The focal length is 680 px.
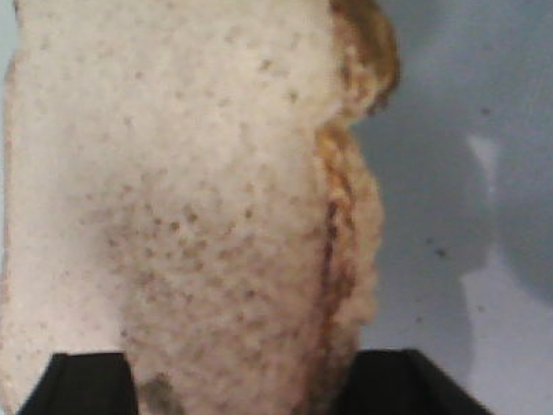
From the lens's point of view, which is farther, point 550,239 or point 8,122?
point 8,122

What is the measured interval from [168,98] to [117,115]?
0.60 inches

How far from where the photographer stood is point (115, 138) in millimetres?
133

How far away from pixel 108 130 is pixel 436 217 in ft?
0.22

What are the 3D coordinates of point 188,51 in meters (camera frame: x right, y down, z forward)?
(-0.015, -0.027, 0.118)

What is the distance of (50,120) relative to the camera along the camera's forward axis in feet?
0.48

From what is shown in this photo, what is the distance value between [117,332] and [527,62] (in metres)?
0.09

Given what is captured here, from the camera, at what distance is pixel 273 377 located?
113 millimetres

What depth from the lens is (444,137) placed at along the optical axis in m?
0.13

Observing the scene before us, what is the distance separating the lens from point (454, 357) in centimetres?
13.7

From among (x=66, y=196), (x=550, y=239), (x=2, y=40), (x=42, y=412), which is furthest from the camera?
(x=2, y=40)

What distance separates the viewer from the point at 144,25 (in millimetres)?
124

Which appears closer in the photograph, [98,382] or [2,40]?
[98,382]

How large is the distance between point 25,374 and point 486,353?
0.11 meters

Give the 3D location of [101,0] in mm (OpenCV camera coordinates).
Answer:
(-34, -40, 130)

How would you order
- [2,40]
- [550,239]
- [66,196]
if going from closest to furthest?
[550,239] < [66,196] < [2,40]

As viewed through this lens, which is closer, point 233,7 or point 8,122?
point 233,7

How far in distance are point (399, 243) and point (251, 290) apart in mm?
40

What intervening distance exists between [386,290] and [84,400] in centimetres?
6.8

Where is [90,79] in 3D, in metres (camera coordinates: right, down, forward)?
(-0.038, -0.026, 0.136)

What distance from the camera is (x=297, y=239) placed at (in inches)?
4.25

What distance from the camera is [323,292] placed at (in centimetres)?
10.6

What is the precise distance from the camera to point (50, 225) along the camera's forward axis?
0.15 m
